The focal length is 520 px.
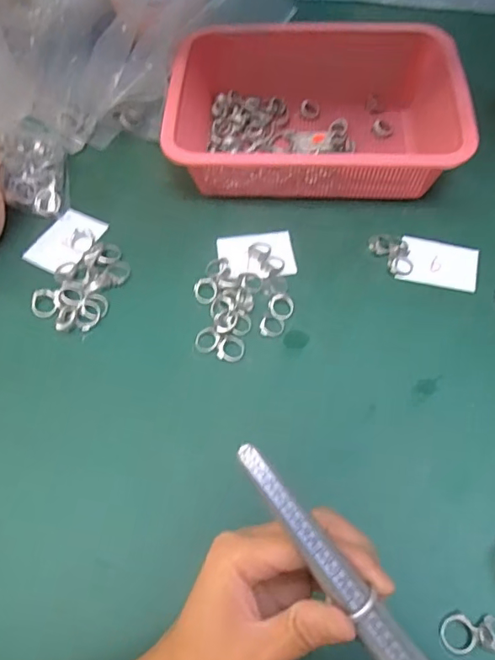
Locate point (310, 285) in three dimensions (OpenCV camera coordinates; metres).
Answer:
(0.061, -0.043, 0.500)

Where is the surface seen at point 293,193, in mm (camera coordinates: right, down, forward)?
(51, -151, 569)

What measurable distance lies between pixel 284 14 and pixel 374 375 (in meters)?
0.48

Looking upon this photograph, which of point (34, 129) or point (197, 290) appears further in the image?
point (34, 129)

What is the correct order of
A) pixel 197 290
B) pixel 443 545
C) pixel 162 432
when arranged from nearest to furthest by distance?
pixel 443 545 < pixel 162 432 < pixel 197 290

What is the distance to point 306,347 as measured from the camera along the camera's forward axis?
1.541 feet

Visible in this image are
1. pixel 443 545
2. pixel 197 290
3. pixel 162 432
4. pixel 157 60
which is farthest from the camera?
pixel 157 60

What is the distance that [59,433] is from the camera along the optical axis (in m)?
0.44

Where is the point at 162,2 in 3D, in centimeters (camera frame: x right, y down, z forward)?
(-9.6, -37.3, 58.6)

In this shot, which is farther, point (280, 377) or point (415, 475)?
point (280, 377)

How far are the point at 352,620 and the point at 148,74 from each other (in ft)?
1.92

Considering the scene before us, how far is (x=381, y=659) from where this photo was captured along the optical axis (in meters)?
0.21

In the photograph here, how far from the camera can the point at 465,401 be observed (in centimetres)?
43.8

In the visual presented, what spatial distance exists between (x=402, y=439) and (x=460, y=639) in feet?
0.47

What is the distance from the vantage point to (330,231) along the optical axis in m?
0.54

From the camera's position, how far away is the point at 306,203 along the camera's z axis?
57.1cm

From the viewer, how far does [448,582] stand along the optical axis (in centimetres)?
37.6

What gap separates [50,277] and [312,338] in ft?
0.88

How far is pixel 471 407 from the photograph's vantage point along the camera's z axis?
1.429ft

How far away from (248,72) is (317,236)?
236 mm

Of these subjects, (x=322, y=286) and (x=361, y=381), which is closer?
(x=361, y=381)

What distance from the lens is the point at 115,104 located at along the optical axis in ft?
2.02

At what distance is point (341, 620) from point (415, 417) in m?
0.25
